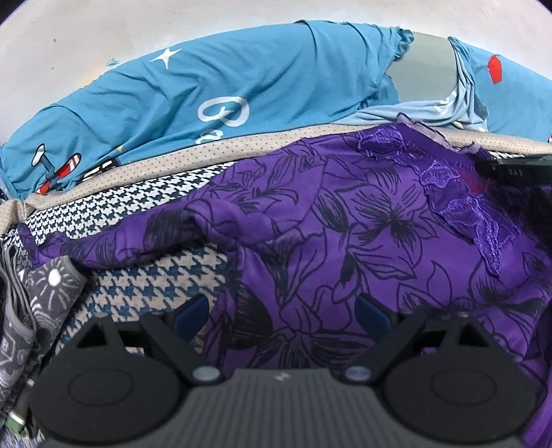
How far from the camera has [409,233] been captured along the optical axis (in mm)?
215

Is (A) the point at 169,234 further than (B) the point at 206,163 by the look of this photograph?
No

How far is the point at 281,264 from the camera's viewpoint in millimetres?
209

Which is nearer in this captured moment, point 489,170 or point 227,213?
point 227,213

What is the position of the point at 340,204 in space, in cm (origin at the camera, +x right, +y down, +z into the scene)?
(5.1, -2.9, 22.2)

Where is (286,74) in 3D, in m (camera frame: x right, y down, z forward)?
(0.006, -0.220, 0.297)

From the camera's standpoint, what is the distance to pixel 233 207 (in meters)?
0.192

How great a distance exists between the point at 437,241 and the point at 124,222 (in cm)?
29.3

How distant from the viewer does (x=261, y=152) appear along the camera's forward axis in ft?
1.066

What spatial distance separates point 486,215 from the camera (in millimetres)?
210

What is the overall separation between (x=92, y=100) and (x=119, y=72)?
0.067 metres

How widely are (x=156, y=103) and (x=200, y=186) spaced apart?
0.500ft

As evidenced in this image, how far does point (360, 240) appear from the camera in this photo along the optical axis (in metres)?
0.215

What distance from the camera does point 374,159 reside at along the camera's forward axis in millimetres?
257

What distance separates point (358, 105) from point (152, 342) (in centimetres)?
35.3

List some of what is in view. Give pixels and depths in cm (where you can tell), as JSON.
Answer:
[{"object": "houndstooth bed cover", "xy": [145, 283], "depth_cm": 22.3}, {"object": "grey patterned garment", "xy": [38, 303]}, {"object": "lace neckline", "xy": [454, 197]}]

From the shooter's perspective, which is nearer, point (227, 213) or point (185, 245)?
point (227, 213)

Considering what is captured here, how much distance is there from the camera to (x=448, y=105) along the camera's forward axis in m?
0.294
